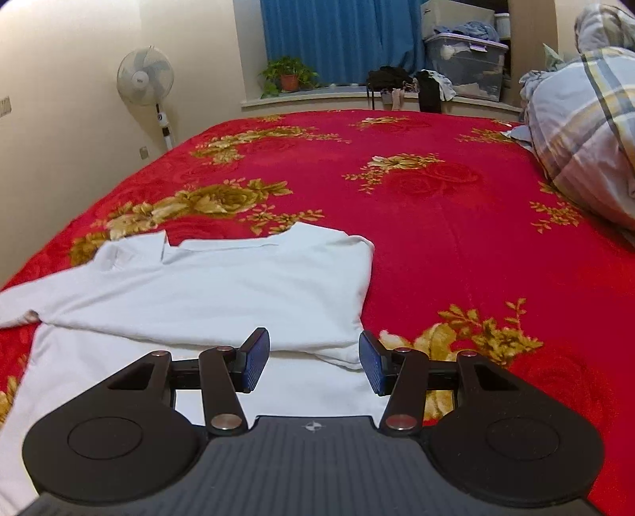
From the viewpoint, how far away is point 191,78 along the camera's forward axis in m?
1.696

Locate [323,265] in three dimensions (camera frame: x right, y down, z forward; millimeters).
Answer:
(11, 0, 350)

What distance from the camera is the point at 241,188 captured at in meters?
0.641

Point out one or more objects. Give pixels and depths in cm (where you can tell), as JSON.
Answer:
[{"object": "red blanket", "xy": [417, 206], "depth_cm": 51.1}, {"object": "checked quilt", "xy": [583, 131]}]

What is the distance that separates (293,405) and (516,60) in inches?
88.70

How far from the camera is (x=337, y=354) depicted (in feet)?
0.849

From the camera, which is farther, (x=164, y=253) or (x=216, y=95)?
(x=216, y=95)

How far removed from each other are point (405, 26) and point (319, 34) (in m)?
0.719

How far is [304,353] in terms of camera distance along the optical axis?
0.890ft

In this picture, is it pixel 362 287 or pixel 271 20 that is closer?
pixel 362 287

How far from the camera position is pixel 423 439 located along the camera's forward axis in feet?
0.172

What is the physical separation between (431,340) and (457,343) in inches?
1.10

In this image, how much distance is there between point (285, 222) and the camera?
49.4cm

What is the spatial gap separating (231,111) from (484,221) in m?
1.966

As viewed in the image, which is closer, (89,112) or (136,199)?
(136,199)

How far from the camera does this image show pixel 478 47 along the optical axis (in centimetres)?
132.7

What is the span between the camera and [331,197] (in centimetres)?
56.0

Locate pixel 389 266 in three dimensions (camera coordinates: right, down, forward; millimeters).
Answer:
(98, 1, 381)
